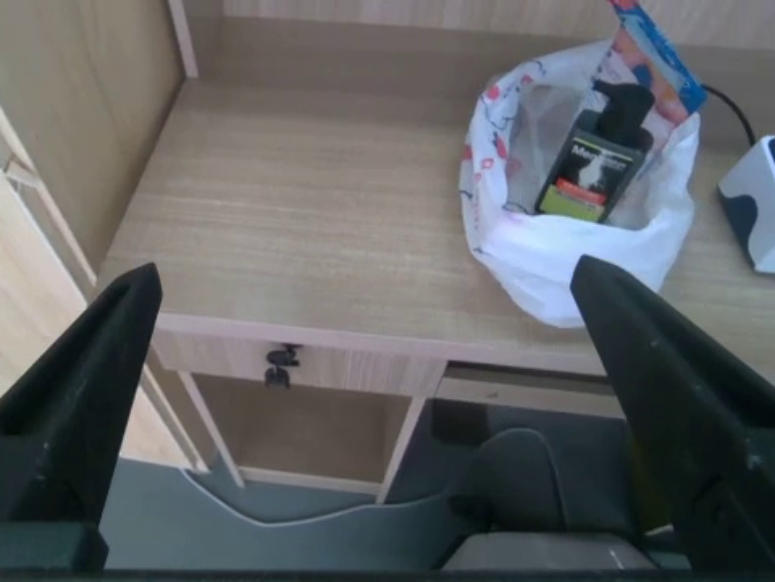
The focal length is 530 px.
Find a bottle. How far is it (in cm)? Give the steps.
Pixel: (607, 146)
Edge pixels: (567, 137), (636, 171)
Apparent size = √((636 − 567)² + (171 − 137)²) = 77 px
Real size ≈ 6.2 cm
Distance from the camera = focal length × real size ÷ apparent size = 530 × 6.2 ÷ 77 = 42.7 cm
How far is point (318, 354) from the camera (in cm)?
50.4
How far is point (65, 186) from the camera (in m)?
0.453
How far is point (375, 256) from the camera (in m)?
0.488
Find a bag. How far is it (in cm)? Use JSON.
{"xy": [532, 248], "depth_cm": 40.3}
